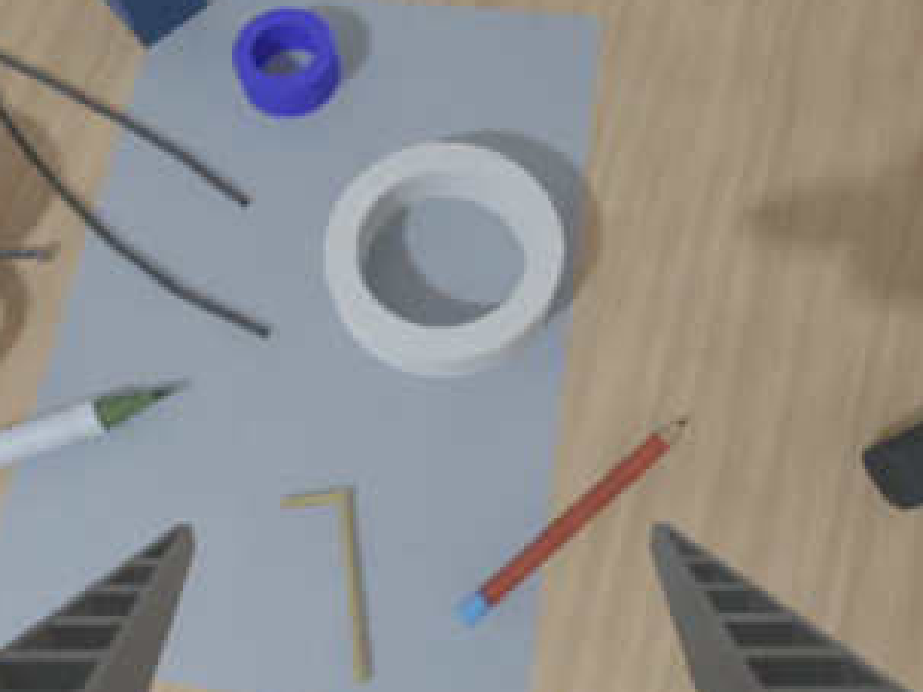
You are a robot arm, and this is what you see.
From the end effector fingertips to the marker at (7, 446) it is 26 centimeters.
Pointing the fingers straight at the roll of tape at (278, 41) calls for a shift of 7 centimeters to the left and 7 centimeters up.
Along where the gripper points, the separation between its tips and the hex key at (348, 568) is 13 centimeters.
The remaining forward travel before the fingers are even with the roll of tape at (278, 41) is 31 centimeters.
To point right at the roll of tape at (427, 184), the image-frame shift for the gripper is up.
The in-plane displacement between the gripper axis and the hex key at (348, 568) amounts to 3 centimeters to the left and 12 centimeters down.
